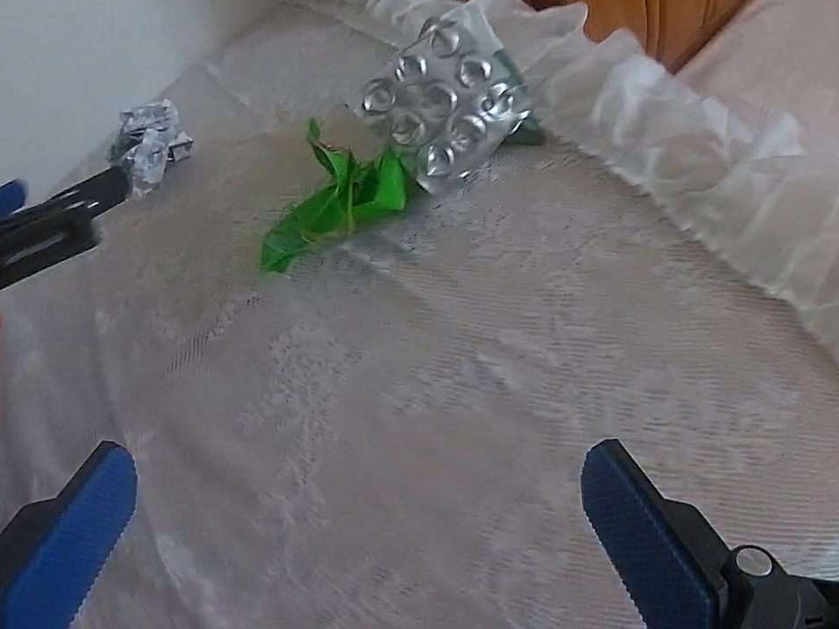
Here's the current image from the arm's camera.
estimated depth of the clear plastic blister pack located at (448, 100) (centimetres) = 25.1
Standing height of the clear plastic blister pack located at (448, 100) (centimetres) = 7.1
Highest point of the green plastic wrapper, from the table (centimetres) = 4.0
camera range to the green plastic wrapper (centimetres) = 26.8
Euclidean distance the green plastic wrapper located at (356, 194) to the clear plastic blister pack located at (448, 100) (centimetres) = 6.5
